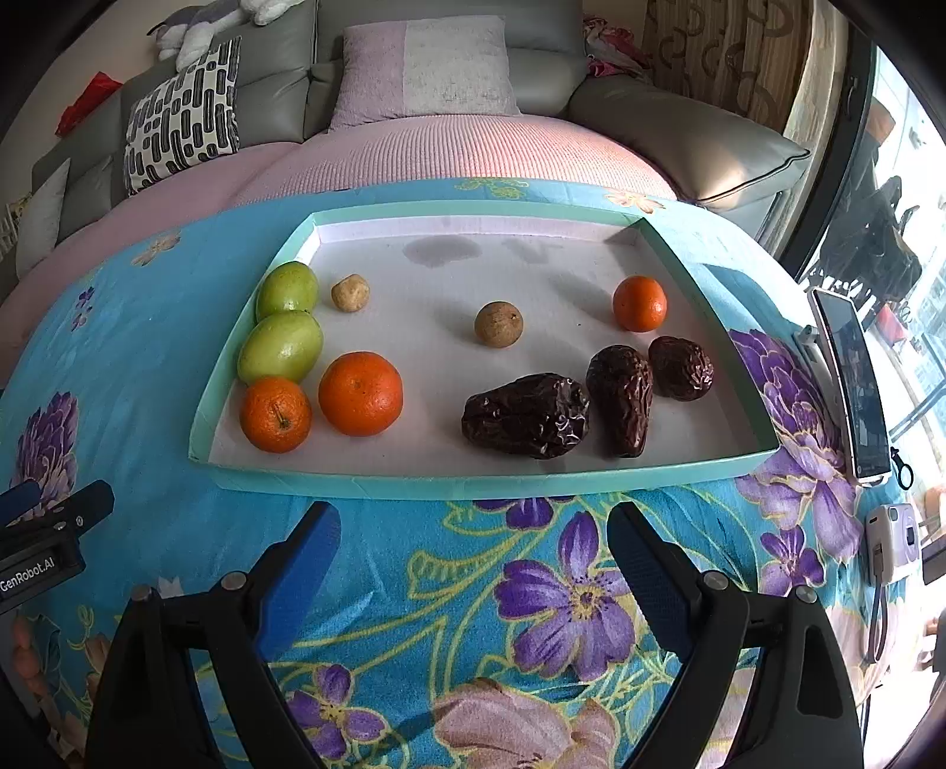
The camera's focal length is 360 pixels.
Check the length of the dark wrinkled date at pixel <537, 414>.
Answer: Roughly 0.053 meters.
Measure the width of the round brown fruit at pixel <497, 326> from the image.
Answer: Roughly 0.025 meters.
What distance is the round brown fruit at pixel <497, 326> from the camera at?
Answer: Roughly 0.184 meters.
